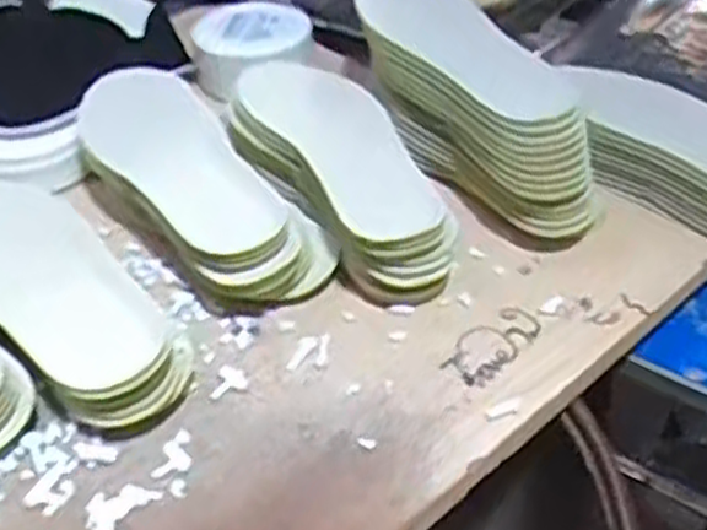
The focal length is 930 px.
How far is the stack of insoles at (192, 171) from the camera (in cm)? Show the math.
Edges: (100, 77), (307, 297)
Real span ≈ 21.2 cm
Span in the image = sqrt((307 - 100)^2 + (297 - 77)^2) = 302 px
Distance from the camera = focal length * real span / span in the image = 930 * 21.2 / 302 = 65.3 cm
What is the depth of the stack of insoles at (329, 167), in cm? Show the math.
Edges: (248, 67), (443, 289)
Real span ≈ 21.7 cm
Span in the image = sqrt((443 - 248)^2 + (289 - 67)^2) = 295 px
Distance from the camera = focal length * real span / span in the image = 930 * 21.7 / 295 = 68.4 cm
